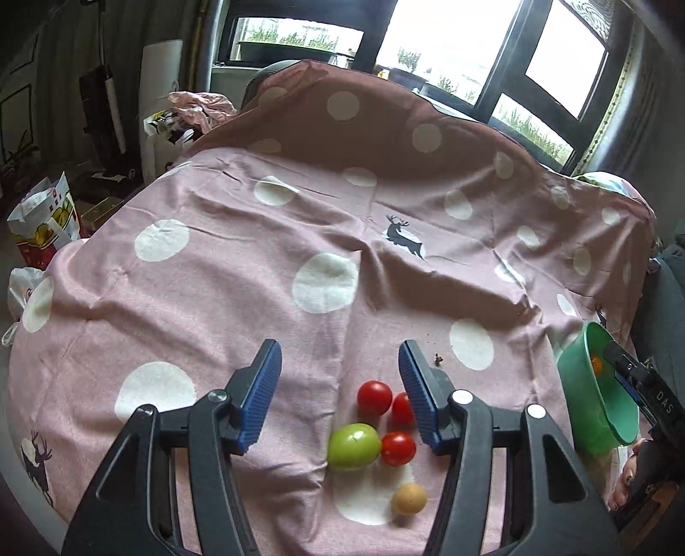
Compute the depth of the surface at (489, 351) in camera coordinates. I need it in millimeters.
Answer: 272
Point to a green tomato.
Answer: (353, 446)
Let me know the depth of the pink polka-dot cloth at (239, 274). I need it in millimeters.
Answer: 242
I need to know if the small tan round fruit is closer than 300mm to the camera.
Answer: yes
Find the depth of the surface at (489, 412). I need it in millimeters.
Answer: 65
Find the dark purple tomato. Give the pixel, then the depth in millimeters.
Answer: not found
